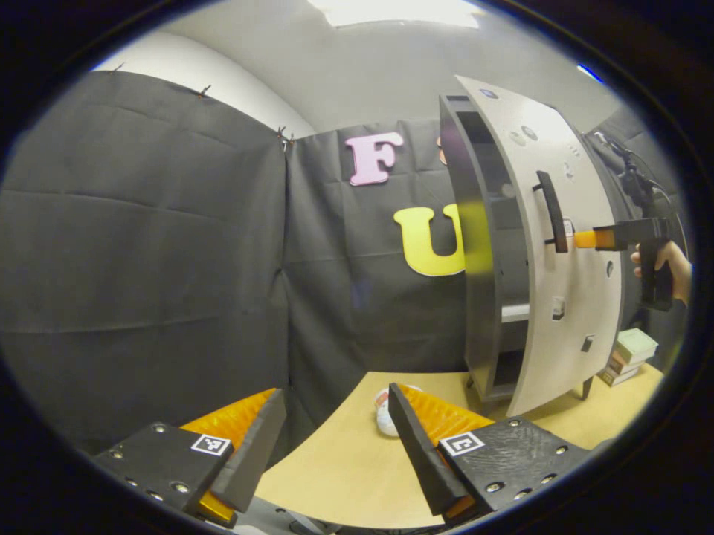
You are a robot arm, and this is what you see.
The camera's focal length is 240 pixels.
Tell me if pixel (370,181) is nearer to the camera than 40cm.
no

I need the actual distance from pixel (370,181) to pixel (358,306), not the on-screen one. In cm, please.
~64.2cm

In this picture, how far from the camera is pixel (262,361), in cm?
~85.8cm

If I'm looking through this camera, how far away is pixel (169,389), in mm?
~456mm

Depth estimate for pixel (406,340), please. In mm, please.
~932mm

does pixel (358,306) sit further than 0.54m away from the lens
yes

